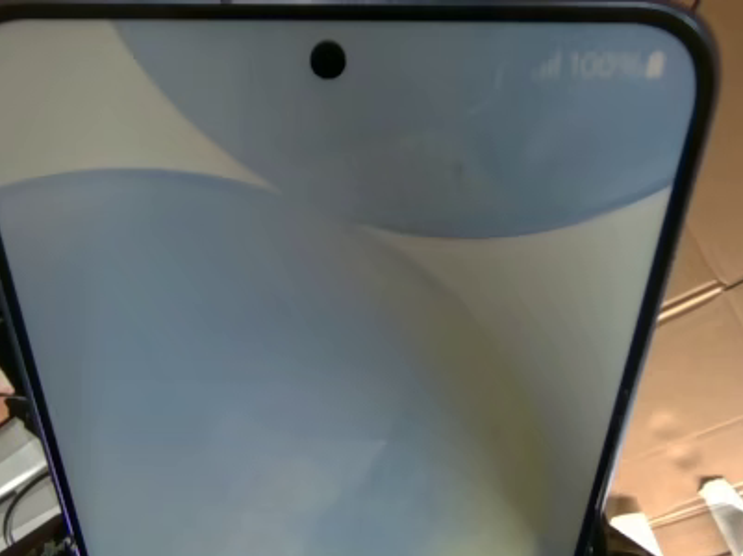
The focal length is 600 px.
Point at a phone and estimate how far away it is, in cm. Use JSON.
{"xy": [330, 204], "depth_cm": 6.3}
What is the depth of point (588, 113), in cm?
5.9
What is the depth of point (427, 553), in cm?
8.5
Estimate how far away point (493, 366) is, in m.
0.071
